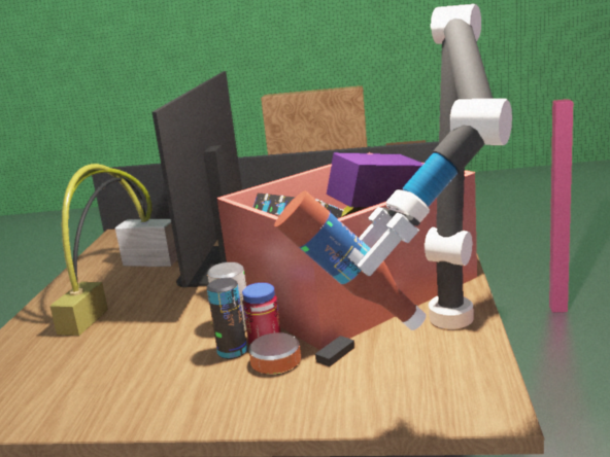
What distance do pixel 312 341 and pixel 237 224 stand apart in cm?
26.8

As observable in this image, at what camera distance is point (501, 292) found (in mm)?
2742

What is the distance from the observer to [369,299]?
87.4 centimetres

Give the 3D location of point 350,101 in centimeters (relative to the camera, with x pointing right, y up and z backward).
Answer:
(18.8, 52.3, -276.4)

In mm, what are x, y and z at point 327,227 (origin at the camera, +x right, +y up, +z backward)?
(27, 1, -837)

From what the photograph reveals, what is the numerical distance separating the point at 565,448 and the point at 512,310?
31.76 inches

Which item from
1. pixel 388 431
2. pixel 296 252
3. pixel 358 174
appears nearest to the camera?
pixel 388 431

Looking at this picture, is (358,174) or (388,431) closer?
(388,431)

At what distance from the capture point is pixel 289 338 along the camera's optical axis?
1140 mm

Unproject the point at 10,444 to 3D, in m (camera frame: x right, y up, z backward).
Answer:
(-0.438, -0.321, -0.996)

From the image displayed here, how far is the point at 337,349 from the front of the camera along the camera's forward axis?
1.129m

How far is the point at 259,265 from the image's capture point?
4.107ft

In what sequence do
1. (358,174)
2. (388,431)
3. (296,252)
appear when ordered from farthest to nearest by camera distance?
(358,174) > (296,252) > (388,431)

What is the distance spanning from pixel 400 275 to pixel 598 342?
1.402 metres

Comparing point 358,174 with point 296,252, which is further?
point 358,174

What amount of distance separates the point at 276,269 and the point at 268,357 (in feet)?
0.582

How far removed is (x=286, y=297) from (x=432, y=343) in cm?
26.3

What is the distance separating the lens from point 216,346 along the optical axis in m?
1.165

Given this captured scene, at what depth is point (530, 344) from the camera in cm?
235.6

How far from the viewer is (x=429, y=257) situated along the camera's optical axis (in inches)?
45.93

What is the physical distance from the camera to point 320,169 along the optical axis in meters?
1.442

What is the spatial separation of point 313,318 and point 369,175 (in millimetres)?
293
